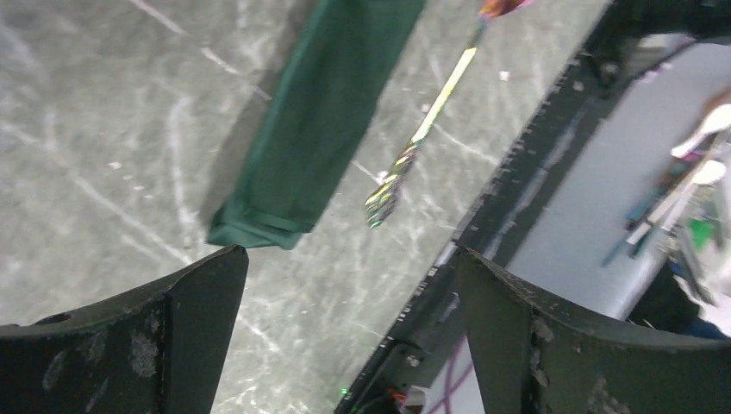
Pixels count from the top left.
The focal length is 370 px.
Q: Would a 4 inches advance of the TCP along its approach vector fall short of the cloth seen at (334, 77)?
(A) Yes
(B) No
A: (A) Yes
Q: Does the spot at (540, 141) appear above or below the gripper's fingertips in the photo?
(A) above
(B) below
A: (A) above
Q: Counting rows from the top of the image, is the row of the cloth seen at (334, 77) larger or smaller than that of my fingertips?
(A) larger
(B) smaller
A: (B) smaller
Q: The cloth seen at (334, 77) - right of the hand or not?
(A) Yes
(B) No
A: (B) No
